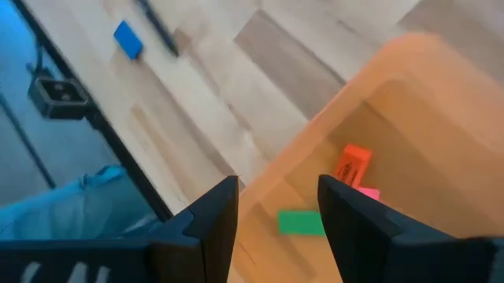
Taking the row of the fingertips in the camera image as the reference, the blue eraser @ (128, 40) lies above it.
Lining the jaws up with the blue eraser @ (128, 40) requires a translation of 160 millimeters to the left and 62 millimeters up.
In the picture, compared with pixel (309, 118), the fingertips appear lower.
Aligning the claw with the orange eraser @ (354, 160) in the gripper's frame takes 66 millimeters to the right and 28 millimeters down.
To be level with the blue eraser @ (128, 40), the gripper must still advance 222 millimeters.
